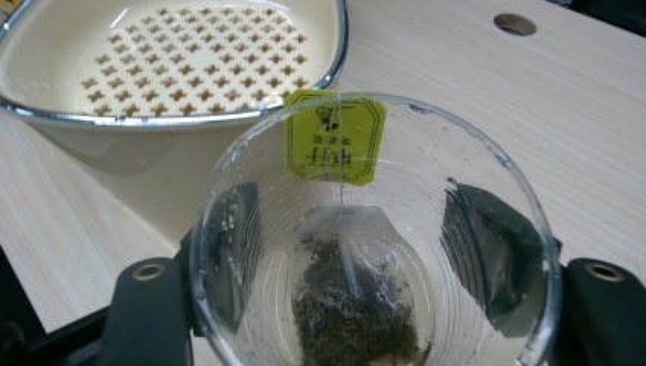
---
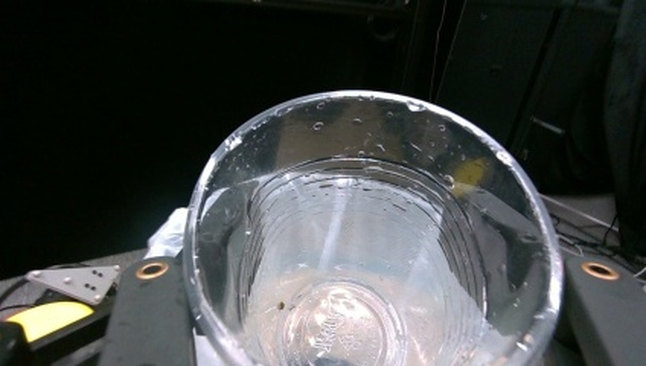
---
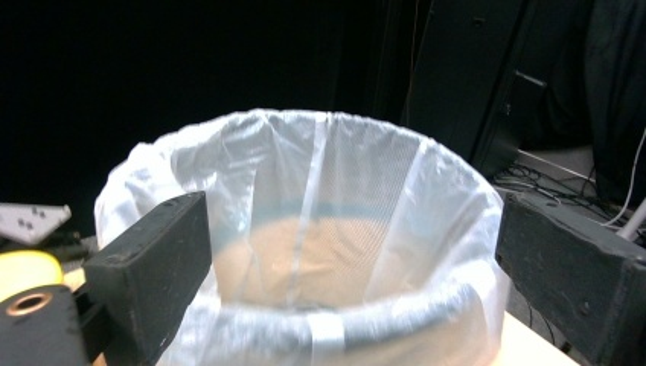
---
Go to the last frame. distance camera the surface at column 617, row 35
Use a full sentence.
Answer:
From the lens, the surface at column 617, row 35 is about 163.0 centimeters away.
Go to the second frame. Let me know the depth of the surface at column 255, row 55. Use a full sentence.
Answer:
The surface at column 255, row 55 sits 106.2 centimeters from the camera.
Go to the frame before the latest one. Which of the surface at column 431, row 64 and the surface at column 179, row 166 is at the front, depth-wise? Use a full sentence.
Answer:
From the camera's viewpoint, the closer of the surface at column 431, row 64 and the surface at column 179, row 166 is the surface at column 179, row 166.
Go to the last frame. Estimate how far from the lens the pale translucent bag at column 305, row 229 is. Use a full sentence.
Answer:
The pale translucent bag at column 305, row 229 lies at roughly 33.6 centimeters from the camera.
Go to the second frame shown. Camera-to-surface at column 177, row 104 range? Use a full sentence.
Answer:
The range from the camera to the surface at column 177, row 104 is 96.3 centimeters.
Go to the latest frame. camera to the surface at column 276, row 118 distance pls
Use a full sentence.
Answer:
The camera sees the surface at column 276, row 118 at a depth of 30.1 centimeters.
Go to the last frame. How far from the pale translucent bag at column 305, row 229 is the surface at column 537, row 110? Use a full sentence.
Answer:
Measured in 3D, the distance from the surface at column 537, row 110 to the pale translucent bag at column 305, row 229 is 223.4 centimeters.
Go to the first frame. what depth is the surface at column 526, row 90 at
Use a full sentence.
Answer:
The depth of the surface at column 526, row 90 is 32.1 centimeters.
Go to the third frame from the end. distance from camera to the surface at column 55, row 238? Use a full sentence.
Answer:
Seen from the camera, the surface at column 55, row 238 lies at a depth of 21.9 centimeters.
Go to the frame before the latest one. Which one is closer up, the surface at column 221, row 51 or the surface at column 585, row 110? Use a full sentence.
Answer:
Depth-wise, of the surface at column 221, row 51 and the surface at column 585, row 110, the nearer is the surface at column 221, row 51.
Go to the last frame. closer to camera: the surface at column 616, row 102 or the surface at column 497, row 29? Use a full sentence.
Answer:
Comparing the surface at column 616, row 102 with the surface at column 497, row 29, the nearer to the camera is the surface at column 497, row 29.
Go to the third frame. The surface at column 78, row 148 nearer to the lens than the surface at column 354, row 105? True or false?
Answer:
true
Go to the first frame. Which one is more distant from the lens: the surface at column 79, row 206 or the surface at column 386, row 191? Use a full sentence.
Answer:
Between the surface at column 79, row 206 and the surface at column 386, row 191, the one lying at greater depth is the surface at column 79, row 206.
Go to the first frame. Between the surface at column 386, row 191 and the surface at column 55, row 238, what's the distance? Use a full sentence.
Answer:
The Euclidean distance from the surface at column 386, row 191 to the surface at column 55, row 238 measures 22.3 centimeters.
